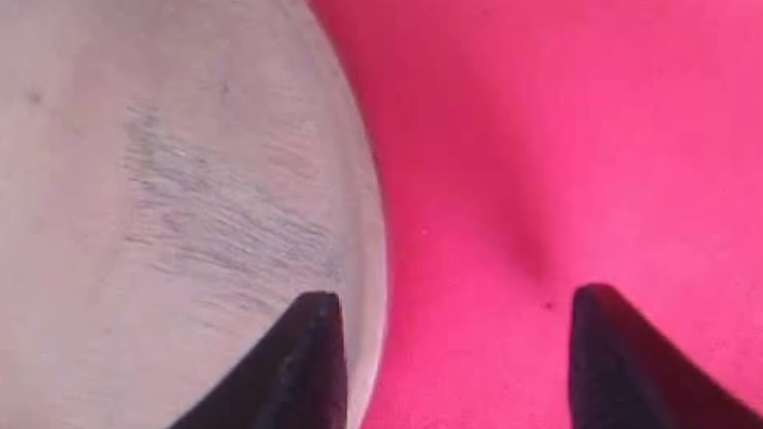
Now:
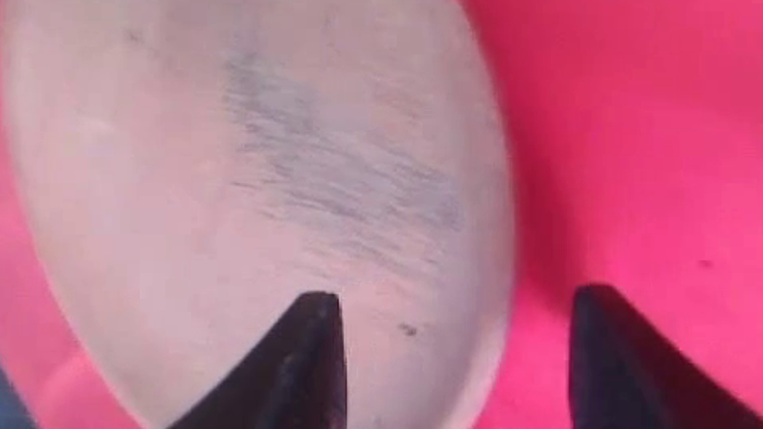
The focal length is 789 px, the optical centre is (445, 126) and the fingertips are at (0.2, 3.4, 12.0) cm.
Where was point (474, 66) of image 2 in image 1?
[358, 135]
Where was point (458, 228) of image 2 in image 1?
[341, 280]
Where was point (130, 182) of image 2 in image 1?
[24, 237]
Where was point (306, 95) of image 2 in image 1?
[202, 156]
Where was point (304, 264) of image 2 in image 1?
[192, 316]
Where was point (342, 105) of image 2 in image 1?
[237, 166]
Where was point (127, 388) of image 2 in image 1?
out of view
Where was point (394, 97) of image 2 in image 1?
[285, 159]
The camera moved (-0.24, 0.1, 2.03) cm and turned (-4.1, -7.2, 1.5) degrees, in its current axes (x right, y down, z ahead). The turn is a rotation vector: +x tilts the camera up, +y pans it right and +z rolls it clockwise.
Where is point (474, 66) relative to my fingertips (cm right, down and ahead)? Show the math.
Match in image 1: (358, 135)
Lens distortion: small
With the camera's turn undone = (358, 135) rotated by (4.1, 7.2, -1.5) degrees = (457, 79)
Parallax in x = 457 - 474 = -17 px
Pixels from centre = 457 - 445 = 12 px
Depth = (focal length * move right - pixels from centre * move ahead) / parallax = (789 * (-0.24) - 12 * 2.03) / (-17) = (-189.36 - 24.36) / (-17) = -213.72 / (-17) = 12.6 cm
Right of the camera = (x - centre x) * depth / focal length = (474 - 445) * 12.6 / 789 = 0.5 cm
Down from the camera = (y - centre y) * depth / focal length = (66 - 126) * 12.6 / 789 = -1.0 cm
From the fingertips = (right, down, depth) - fingertips = (0.5, -1.0, 12.6) - (0.2, 3.4, 12.0) = (0.3, -4.4, 0.6) cm
Is that point where the fingertips would close? no
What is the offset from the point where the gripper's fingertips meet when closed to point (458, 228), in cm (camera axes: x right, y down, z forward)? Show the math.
Match in image 1: (341, 280)
Lens distortion: small
With the camera's turn undone = (341, 280) rotated by (4.1, 7.2, -1.5) degrees = (445, 222)
Parallax in x = 445 - 458 = -13 px
Pixels from centre = 445 - 445 = 0 px
Depth = (focal length * move right - pixels from centre * move ahead) / parallax = (789 * (-0.24) - 0 * 2.03) / (-13) = (-189.36 - 0) / (-13) = -189.36 / (-13) = 14.6 cm
Right of the camera = (x - centre x) * depth / focal length = (458 - 445) * 14.6 / 789 = 0.2 cm
Down from the camera = (y - centre y) * depth / focal length = (228 - 126) * 14.6 / 789 = 1.9 cm
From the fingertips = (right, down, depth) - fingertips = (0.2, 1.9, 14.6) - (0.2, 3.4, 12.0) = (0.0, -1.5, 2.6) cm
Is that point where the fingertips would close? no
